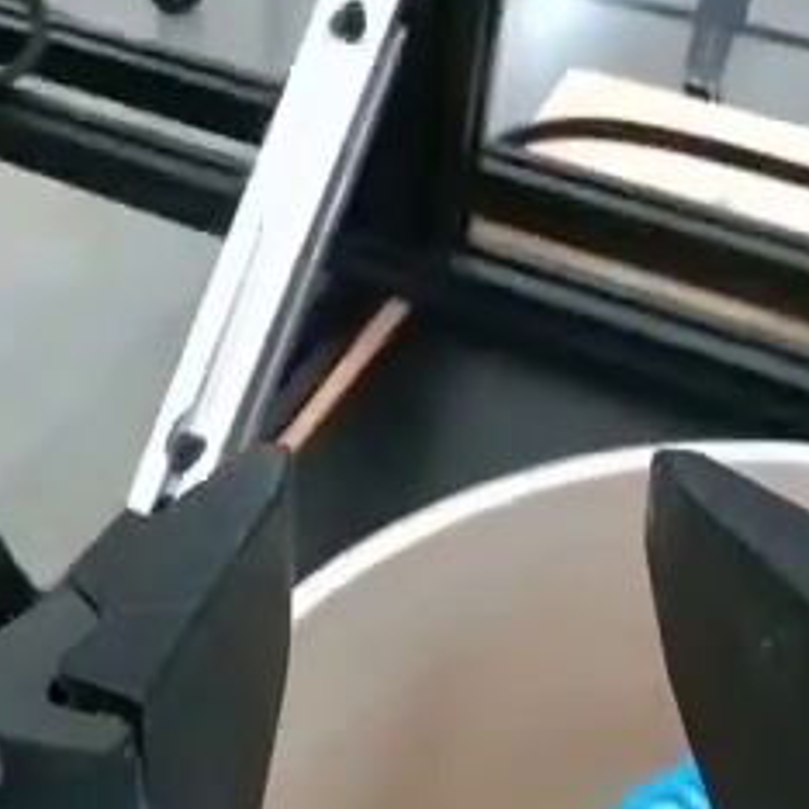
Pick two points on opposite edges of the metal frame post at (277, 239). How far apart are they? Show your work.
Physical size ≈ 2.4 cm
Edge pixels: (233, 223), (324, 257)
Size in pixels = √((324 - 233)² + (257 - 223)²) = 97 px
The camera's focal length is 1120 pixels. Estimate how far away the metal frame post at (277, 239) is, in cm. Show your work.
Depth = focal length × physical size / size in pixels = 1120 × 2.4 / 97 = 27.7 cm
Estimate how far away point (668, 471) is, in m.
0.101
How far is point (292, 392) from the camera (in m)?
0.313
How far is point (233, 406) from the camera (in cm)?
27.4
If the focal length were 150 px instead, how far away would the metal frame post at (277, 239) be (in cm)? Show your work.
Depth = focal length × physical size / size in pixels = 150 × 2.4 / 97 = 3.7 cm
